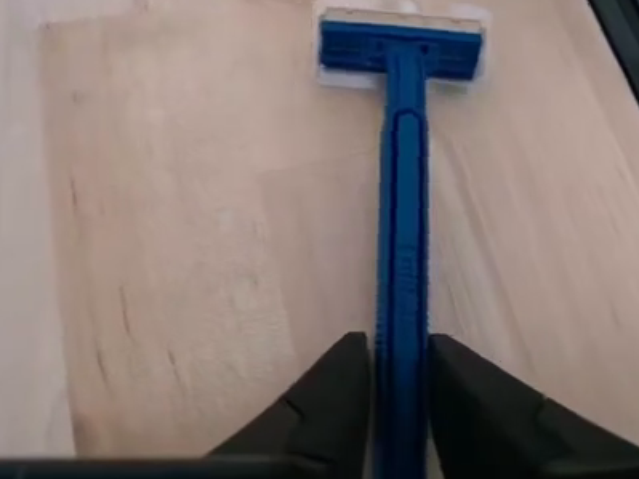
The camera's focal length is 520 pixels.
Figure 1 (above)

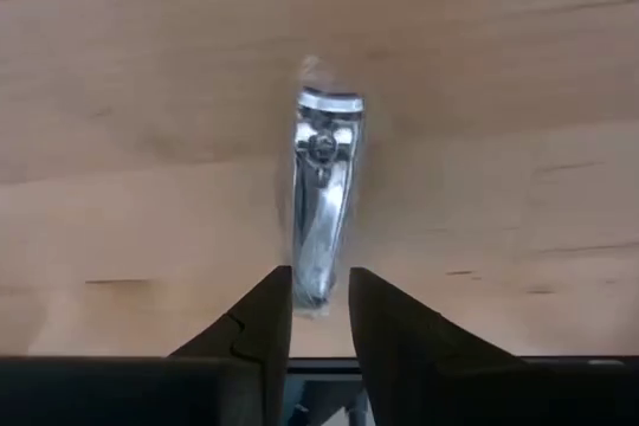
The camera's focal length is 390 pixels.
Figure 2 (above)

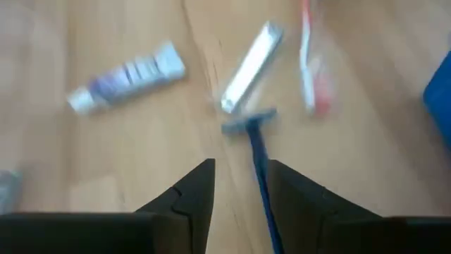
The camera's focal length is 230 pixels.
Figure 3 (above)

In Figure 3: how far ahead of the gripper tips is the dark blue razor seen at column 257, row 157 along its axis ~0.045 m
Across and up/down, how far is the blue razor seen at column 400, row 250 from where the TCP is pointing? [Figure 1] Right 0.000 m / up 0.023 m
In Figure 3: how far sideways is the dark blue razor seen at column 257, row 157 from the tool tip Right 0.013 m
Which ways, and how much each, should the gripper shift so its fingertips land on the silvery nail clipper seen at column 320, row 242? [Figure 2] Left 0.002 m / up 0.010 m / forward 0.005 m
